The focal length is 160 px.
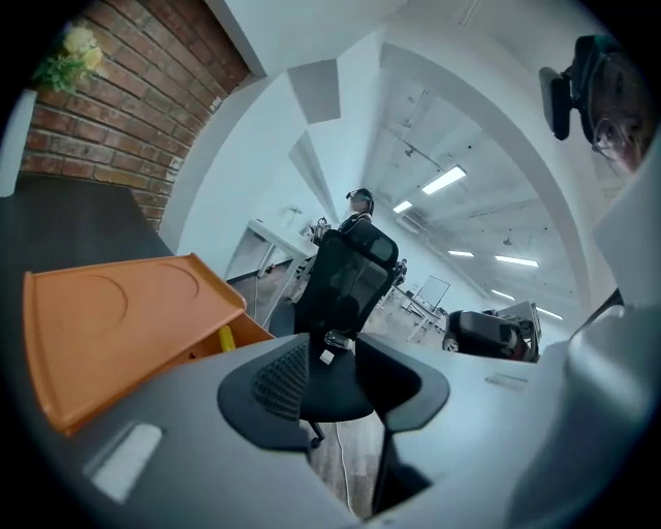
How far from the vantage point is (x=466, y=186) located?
7.666 feet

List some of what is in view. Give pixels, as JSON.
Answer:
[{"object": "box", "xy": [115, 321]}]

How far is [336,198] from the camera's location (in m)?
2.749

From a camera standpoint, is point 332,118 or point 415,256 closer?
point 332,118

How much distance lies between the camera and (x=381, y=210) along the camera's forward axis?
4653mm

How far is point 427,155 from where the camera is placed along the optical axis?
230.3cm

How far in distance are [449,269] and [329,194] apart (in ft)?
14.902

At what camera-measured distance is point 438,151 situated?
2.036 metres

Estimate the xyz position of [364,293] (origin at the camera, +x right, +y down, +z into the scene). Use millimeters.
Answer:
(187, 184, 890)

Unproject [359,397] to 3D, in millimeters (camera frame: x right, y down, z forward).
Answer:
(125, 605, 566)

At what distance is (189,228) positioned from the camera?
0.509 meters

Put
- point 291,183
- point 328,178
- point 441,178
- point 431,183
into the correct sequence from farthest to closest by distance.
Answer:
point 431,183 → point 441,178 → point 328,178 → point 291,183

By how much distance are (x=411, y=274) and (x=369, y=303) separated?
4.386 metres

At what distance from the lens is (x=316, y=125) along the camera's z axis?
2.835ft

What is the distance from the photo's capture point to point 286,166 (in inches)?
46.17

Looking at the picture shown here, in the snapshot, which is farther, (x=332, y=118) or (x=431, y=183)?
(x=431, y=183)

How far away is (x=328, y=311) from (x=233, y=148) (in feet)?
2.957

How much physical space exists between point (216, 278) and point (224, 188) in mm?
585
